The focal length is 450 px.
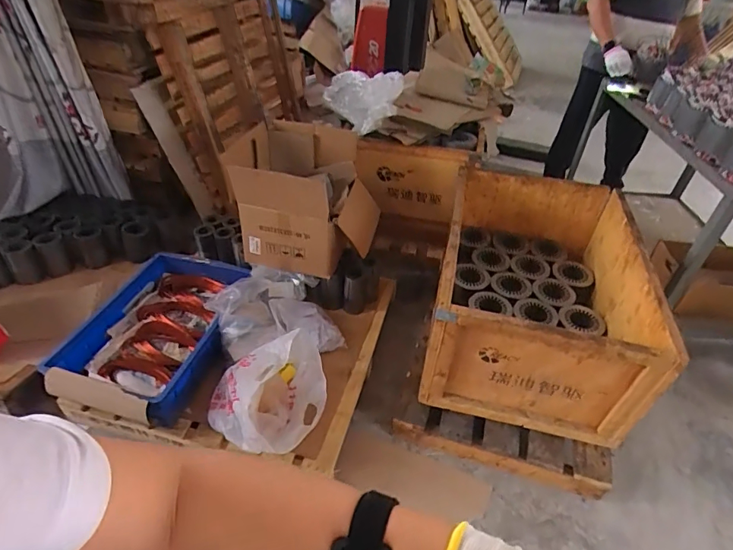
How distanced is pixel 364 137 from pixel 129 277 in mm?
1211

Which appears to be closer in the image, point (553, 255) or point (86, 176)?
point (553, 255)

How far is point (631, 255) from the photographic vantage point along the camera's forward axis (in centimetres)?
147.1

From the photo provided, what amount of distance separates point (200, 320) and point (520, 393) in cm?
117.2

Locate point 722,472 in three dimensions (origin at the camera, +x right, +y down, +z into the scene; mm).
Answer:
(1252, 693, 1566)

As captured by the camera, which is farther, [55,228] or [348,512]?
[55,228]

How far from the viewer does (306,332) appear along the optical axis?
1.69 m

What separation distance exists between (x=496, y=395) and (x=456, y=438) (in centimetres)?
24.3

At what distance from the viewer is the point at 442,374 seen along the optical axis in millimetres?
1336

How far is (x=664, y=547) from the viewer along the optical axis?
4.448 feet

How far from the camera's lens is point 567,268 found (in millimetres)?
1837

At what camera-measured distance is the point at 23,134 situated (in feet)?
6.81

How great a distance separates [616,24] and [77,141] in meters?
2.65

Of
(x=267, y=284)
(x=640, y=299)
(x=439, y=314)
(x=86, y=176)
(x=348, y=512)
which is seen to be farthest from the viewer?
(x=86, y=176)

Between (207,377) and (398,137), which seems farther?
(398,137)

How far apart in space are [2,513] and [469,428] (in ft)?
4.74

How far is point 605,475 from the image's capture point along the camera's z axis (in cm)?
141.3

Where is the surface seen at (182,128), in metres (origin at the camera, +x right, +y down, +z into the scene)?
(-0.925, -0.739, 2.245)

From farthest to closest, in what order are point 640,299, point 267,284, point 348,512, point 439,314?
point 267,284 > point 640,299 > point 439,314 > point 348,512

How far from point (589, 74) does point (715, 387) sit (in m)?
1.61

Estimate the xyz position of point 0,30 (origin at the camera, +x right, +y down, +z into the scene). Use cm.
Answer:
(-141.3, -94.5, 172.4)

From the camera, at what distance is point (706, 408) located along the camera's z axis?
179.4 centimetres

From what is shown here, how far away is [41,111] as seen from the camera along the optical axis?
1.96 meters
